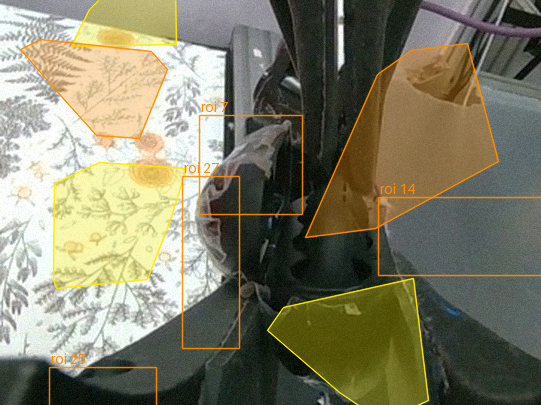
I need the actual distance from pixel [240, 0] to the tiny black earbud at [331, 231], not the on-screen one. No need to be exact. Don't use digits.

six hundred fifty-five millimetres

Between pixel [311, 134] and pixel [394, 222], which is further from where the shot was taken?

pixel [394, 222]

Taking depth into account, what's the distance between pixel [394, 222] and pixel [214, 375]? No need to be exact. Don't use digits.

five hundred nineteen millimetres

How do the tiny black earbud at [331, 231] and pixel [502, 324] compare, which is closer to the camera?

the tiny black earbud at [331, 231]

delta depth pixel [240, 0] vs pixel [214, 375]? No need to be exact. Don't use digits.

six hundred forty-eight millimetres

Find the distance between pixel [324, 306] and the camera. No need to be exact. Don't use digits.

ninety-nine millimetres

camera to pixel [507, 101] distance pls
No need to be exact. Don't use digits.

eight hundred eighteen millimetres

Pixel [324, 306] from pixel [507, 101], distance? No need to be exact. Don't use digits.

eight hundred twelve millimetres

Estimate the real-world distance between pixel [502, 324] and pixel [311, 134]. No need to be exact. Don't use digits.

four hundred fifty-one millimetres

